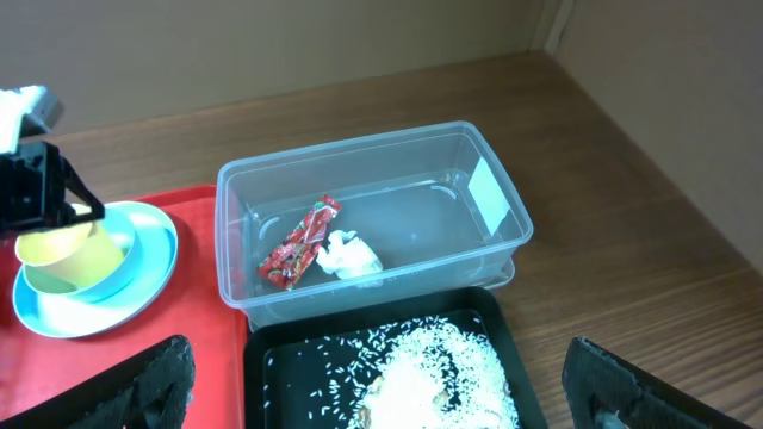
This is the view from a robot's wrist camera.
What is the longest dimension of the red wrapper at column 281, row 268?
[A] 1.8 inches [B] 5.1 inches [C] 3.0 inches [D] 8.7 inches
B

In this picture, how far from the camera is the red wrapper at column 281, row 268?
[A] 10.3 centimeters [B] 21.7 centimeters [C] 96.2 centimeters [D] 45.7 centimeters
D

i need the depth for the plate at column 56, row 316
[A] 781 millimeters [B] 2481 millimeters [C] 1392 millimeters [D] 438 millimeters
D

